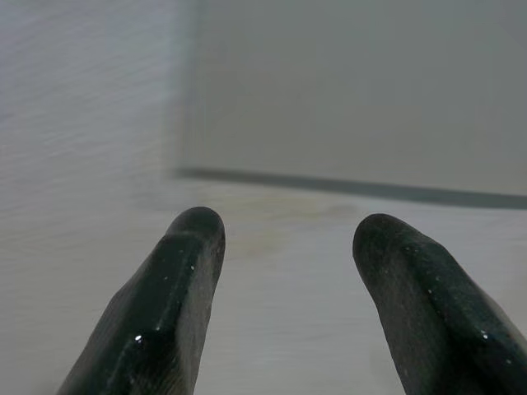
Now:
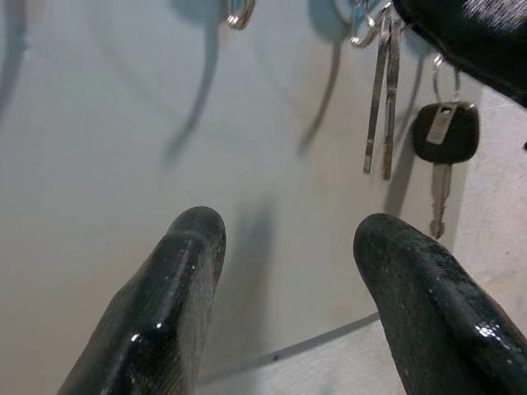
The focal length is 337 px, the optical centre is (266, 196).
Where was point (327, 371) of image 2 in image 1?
[444, 235]
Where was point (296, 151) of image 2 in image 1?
out of view
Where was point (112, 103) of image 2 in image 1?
out of view
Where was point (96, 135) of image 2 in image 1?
out of view
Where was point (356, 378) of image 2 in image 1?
[466, 258]
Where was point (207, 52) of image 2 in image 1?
out of view
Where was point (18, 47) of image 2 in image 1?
out of view
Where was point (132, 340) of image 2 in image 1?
on the gripper
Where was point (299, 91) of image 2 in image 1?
out of view
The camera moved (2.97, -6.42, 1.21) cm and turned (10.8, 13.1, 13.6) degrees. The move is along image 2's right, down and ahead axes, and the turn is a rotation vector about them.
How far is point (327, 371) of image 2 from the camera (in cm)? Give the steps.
In image 1: (444, 235)
Lens distortion: small
Without the rotation = (444, 235) rotated by (-10.8, -13.1, -13.6) degrees = (370, 262)
Shift in y = 262 - 371 = -109 px
Pixels from centre = 262 - 196 = 66 px
Depth = (focal length * move down - pixels from centre * move ahead) / shift = (337 * (-6.42) - 66 * 1.21) / (-109) = (-2163.54 - 79.86) / (-109) = -2243.4 / (-109) = 20.6 cm
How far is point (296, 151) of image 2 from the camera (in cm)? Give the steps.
In image 1: out of view, so can't triangulate
Depth: about 14.7 cm
